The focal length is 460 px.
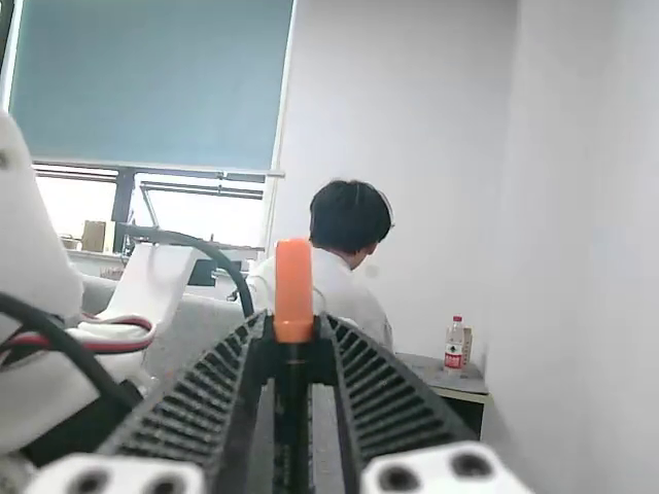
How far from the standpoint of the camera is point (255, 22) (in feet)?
7.047

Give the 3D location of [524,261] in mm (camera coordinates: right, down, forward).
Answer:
(662, 51, 1648)

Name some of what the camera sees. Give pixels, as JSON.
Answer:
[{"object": "orange cap", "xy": [295, 283]}]

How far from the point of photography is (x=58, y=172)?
2333mm

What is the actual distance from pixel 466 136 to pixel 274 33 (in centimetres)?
99.6

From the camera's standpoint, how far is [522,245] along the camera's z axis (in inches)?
65.92

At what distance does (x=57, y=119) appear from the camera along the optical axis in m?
2.353

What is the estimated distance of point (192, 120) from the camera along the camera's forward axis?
220.4cm

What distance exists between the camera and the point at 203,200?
2168 mm

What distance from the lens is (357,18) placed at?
79.61 inches

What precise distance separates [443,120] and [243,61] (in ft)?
3.176

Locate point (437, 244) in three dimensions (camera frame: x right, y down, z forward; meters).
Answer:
(0.406, -0.013, 1.895)

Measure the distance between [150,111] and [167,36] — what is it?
374 mm

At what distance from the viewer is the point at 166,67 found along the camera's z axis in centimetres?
225.2

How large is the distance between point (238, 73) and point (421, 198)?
104.0 cm
